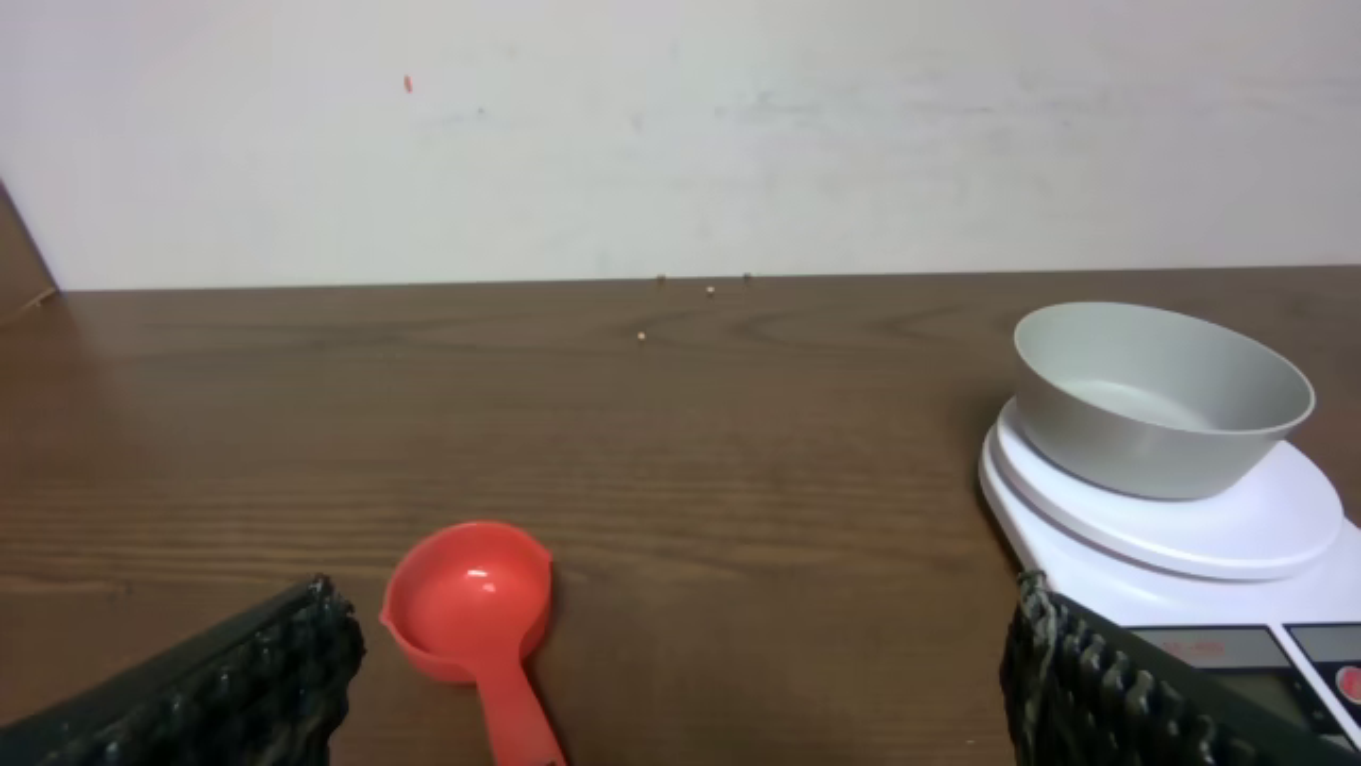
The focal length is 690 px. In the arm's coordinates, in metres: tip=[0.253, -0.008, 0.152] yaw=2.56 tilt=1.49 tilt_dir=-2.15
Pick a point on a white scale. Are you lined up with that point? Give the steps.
White scale: at (1221, 573)
Where the gripper would land if lowered straight down: below the picture
Error right in the picture ≈ 0.212 m
Error up in the picture ≈ 0.133 m
Picture right, in the arm's axes = (cos(yaw), sin(yaw)) = (cos(2.56), sin(2.56)) = (-0.836, 0.549)
Picture up, in the arm's axes = (-sin(yaw), cos(yaw)) = (-0.549, -0.836)
Move = error right * picture right + error up * picture up = 0.212 * (-0.836, 0.549) + 0.133 * (-0.549, -0.836) = (-0.250, 0.005) m
Target = tip + move = (0.253, -0.008) + (-0.250, 0.005) = (0.003, -0.003) m
Distance to move = sqrt((-0.250)^2 + 0.005^2) = 0.250 m
Lined up (within 0.02 m)? 0.250 >= 0.02, so no
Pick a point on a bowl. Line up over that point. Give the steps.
Bowl: at (1160, 401)
Where the gripper would land if lowered straight down: below the picture
Error right in the picture ≈ 0.244 m
Error up in the picture ≈ 0.239 m
Picture right, in the arm's axes = (cos(yaw), sin(yaw)) = (cos(2.56), sin(2.56)) = (-0.836, 0.549)
Picture up, in the arm's axes = (-sin(yaw), cos(yaw)) = (-0.549, -0.836)
Move = error right * picture right + error up * picture up = 0.244 * (-0.836, 0.549) + 0.239 * (-0.549, -0.836) = (-0.335, -0.066) m
Target = tip + move = (0.253, -0.008) + (-0.335, -0.066) = (-0.082, -0.074) m
Distance to move = sqrt((-0.335)^2 + (-0.066)^2) = 0.341 m
Lined up to begin with (within 0.02 m)? 0.341 >= 0.02, so no
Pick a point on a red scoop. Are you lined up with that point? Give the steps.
Red scoop: at (464, 605)
Where the gripper would land if lowered straight down: below the picture
Error right in the picture ≈ -0.096 m
Error up in the picture ≈ 0.135 m
Picture right, in the arm's axes = (cos(yaw), sin(yaw)) = (cos(2.56), sin(2.56)) = (-0.836, 0.549)
Picture up, in the arm's axes = (-sin(yaw), cos(yaw)) = (-0.549, -0.836)
Move = error right * picture right + error up * picture up = -0.096 * (-0.836, 0.549) + 0.135 * (-0.549, -0.836) = (0.006, -0.166) m
Target = tip + move = (0.253, -0.008) + (0.006, -0.166) = (0.259, -0.174) m
Distance to move = sqrt(0.006^2 + (-0.166)^2) = 0.166 m
Lined up (within 0.02 m)? 0.166 >= 0.02, so no
